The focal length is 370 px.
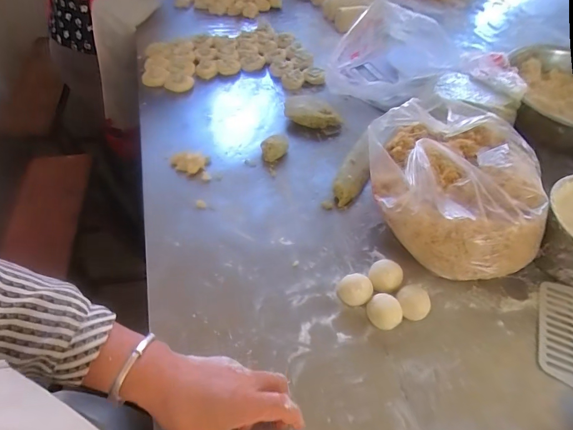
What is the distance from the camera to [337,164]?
0.660 metres

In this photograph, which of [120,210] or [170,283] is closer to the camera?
[170,283]

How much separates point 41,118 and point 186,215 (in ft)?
2.812

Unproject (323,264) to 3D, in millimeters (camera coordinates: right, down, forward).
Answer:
(55, 73, 549)

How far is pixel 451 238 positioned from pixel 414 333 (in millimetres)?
135

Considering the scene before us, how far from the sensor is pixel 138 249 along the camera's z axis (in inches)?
48.48

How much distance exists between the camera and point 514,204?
50.5 centimetres

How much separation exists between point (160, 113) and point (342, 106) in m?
0.371

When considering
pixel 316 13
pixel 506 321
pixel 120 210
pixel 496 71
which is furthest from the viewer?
pixel 120 210

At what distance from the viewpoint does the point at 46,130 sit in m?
1.152

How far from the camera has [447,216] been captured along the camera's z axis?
0.476 meters

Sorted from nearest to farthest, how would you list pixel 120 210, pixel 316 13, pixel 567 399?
pixel 567 399, pixel 316 13, pixel 120 210

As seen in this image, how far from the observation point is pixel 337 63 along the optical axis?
2.583 ft

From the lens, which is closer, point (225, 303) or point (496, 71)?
point (225, 303)

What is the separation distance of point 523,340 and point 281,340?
0.323m

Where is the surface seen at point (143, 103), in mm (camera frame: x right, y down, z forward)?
(-292, -228, 757)

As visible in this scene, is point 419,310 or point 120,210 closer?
point 419,310

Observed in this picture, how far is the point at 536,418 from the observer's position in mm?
440

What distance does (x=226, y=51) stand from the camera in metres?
0.842

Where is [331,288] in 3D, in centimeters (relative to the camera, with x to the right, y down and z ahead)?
(6.4, 10.4, 52.8)

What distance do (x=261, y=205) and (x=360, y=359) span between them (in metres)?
0.282

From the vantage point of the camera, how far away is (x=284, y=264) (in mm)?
542

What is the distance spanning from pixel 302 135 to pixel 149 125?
29.2cm
